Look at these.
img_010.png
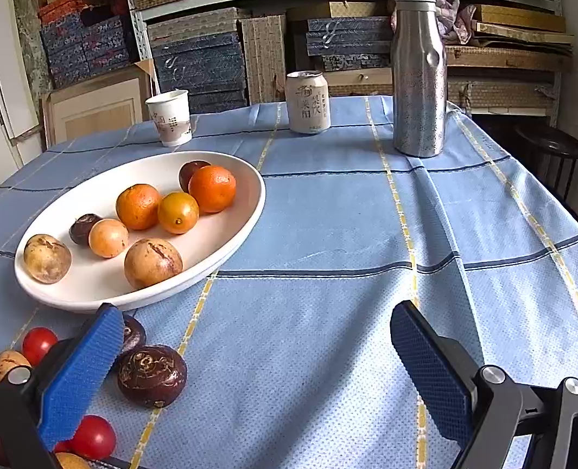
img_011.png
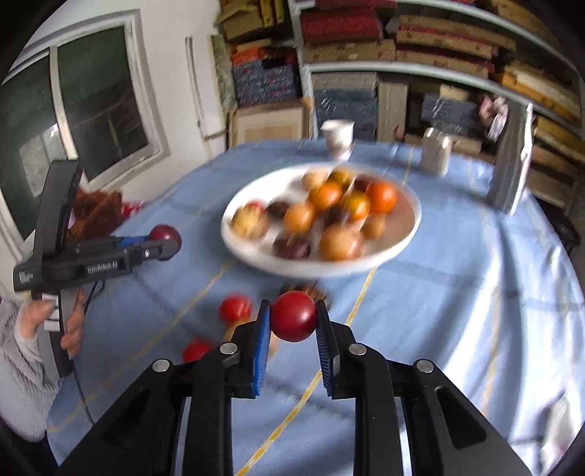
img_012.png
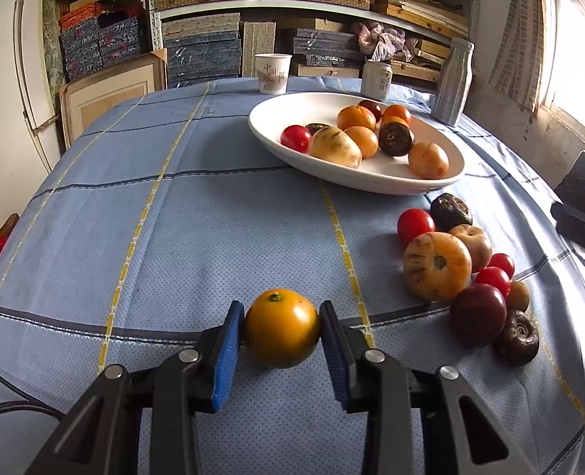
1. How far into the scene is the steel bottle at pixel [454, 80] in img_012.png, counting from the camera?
37.5 cm from the camera.
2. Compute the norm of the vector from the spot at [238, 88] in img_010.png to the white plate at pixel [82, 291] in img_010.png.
124.8 cm or so.
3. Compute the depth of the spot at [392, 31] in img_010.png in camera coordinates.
About 109.8 cm from the camera.
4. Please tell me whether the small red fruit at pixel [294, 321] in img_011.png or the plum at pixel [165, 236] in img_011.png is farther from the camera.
The plum sits farther back.
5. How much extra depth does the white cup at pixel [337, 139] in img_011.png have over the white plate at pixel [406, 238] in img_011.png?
Around 25.5 cm deeper.
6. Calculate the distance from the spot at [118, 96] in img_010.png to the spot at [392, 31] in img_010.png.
It comes to 117.2 cm.
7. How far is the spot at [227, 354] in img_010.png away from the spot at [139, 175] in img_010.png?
Best guess: 27.5 cm.
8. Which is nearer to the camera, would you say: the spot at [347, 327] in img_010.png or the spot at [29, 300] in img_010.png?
The spot at [347, 327] in img_010.png is in front.
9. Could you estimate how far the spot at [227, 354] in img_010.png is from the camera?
About 20.1 cm from the camera.
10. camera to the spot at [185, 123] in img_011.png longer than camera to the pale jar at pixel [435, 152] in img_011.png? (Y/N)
Y.
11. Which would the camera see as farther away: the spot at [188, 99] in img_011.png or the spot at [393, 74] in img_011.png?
The spot at [188, 99] in img_011.png is more distant.
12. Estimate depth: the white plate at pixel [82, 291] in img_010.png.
Around 23.6 cm.
